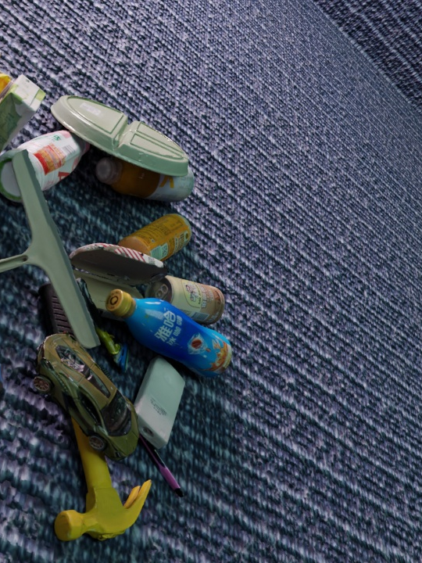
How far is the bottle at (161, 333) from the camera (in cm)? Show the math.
Edges: (107, 296), (228, 365)
True size ≈ 18.2 cm
Size in the image = √((228 - 107)² + (365 - 296)²) = 139 px
Focal length ≈ 720 px
Distance = focal length · true size / size in the image = 720 · 18.2 / 139 = 94.3 cm
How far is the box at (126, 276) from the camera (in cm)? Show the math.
Edges: (89, 304), (150, 255)
True size ≈ 10.0 cm
Size in the image = √((150 - 89)² + (304 - 255)²) = 78 px
Distance = focal length · true size / size in the image = 720 · 10.0 / 78 = 92.3 cm
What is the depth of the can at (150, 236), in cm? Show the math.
Edges: (123, 247), (180, 215)
True size ≈ 9.6 cm
Size in the image = √((180 - 123)² + (247 - 215)²) = 65 px
Distance = focal length · true size / size in the image = 720 · 9.6 / 65 = 106.3 cm
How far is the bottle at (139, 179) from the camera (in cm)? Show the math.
Edges: (95, 173), (193, 186)
True size ≈ 15.4 cm
Size in the image = √((193 - 95)² + (186 - 173)²) = 99 px
Distance = focal length · true size / size in the image = 720 · 15.4 / 99 = 112.0 cm
